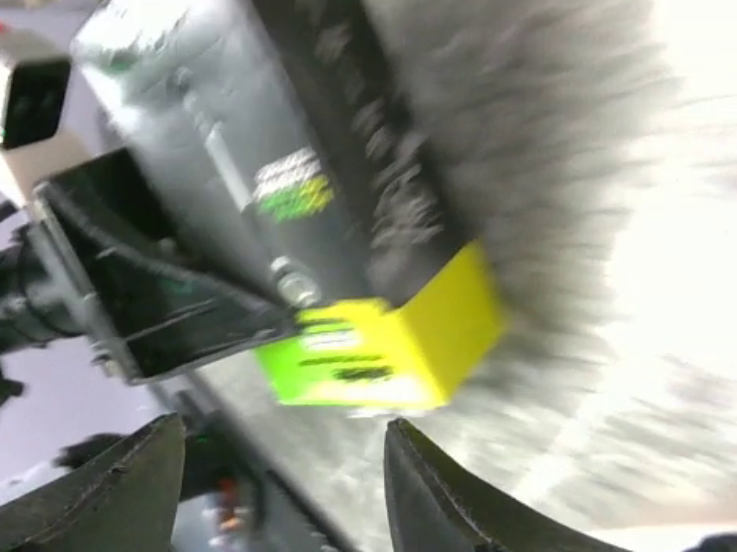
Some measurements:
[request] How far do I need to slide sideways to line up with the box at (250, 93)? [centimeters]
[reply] 1.2 cm to the left
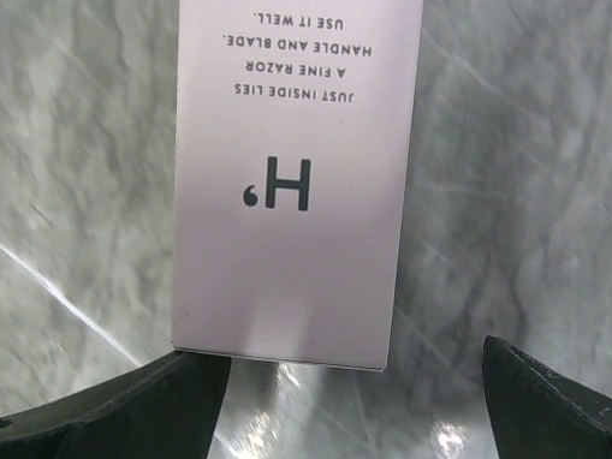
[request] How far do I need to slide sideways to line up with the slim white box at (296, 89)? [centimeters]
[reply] 1.2 cm to the left
